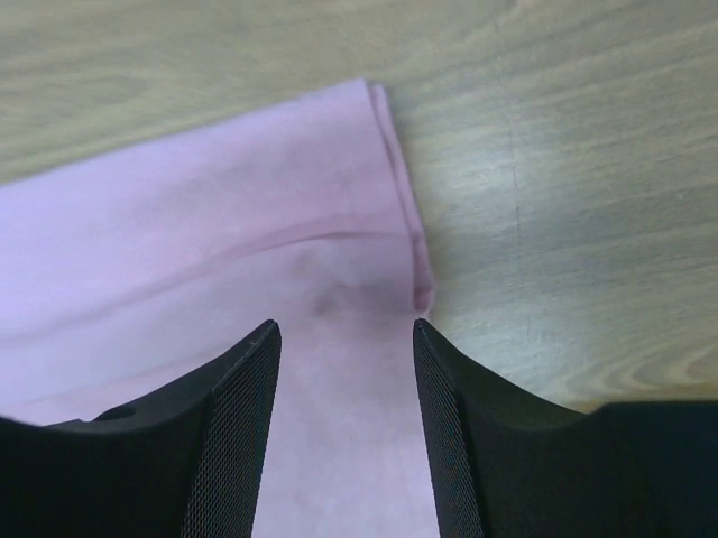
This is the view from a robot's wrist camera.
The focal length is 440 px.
Q1. What lateral offset separates the pink cloth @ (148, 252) from the gripper's fingertips? Reply in plain English.
A1. Compared with the fingertips, the pink cloth sits off to the side by 89 millimetres to the left.

Q2. What's the distance to the pink cloth from the camera position? Reply in plain English.
A2. The pink cloth has a depth from the camera of 197 millimetres.

